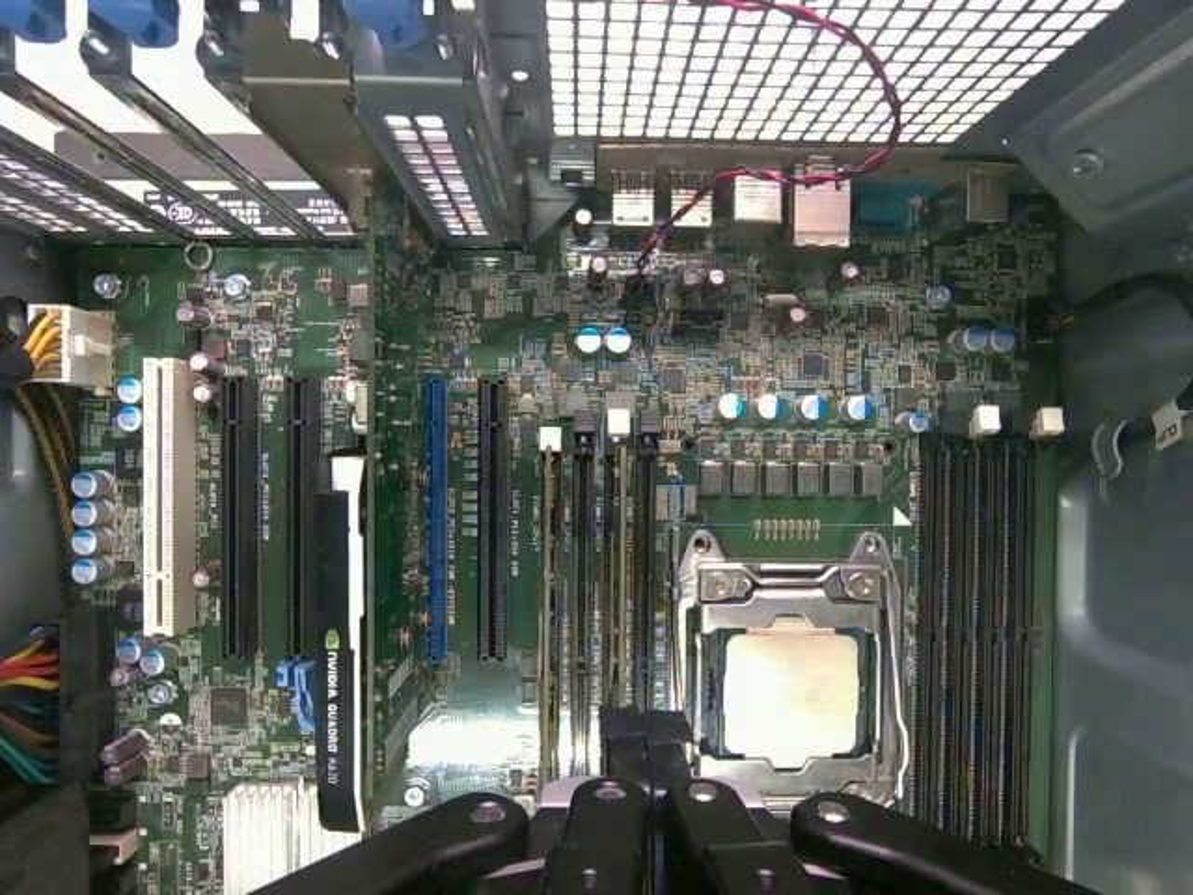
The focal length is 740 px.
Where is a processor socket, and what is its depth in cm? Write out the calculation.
Pixel: (793, 696)
Opposite edges: (677, 668), (897, 668)
Size in pixels = 897 − 677 = 220 px
Physical size ≈ 7.3 cm
Distance = focal length × physical size ÷ size in pixels = 740 × 7.3 ÷ 220 = 24.6 cm
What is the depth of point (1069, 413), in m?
0.242
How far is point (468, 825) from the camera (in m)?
0.105
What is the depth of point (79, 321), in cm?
21.9
